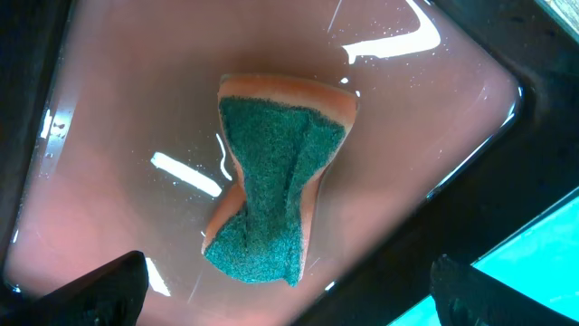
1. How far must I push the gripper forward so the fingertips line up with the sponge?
2.8 cm
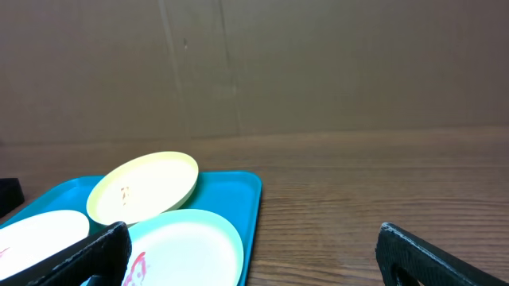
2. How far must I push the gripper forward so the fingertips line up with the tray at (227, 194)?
28.5 cm
